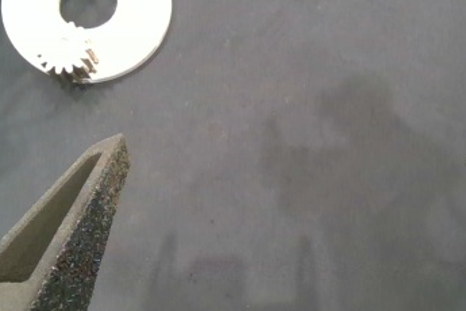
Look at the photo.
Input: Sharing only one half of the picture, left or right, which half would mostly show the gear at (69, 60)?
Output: Left.
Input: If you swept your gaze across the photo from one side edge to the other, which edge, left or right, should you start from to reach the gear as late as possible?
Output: Right.
